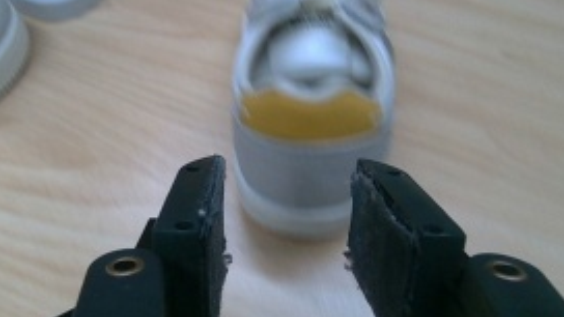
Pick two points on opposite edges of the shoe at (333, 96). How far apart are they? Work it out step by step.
True size ~ 5.5 cm
Edge pixels: (233, 91), (393, 99)
Apparent size = sqrt((393 - 233)**2 + (99 - 91)**2) = 160 px
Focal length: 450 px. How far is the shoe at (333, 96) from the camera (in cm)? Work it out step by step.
Distance from the camera = focal length * true size / apparent size = 450 * 5.5 / 160 = 15.5 cm
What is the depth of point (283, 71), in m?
0.151
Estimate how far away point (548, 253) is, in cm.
18.0
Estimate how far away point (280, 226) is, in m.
0.173
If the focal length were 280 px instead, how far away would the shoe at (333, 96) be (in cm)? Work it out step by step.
Distance from the camera = focal length * true size / apparent size = 280 * 5.5 / 160 = 9.6 cm
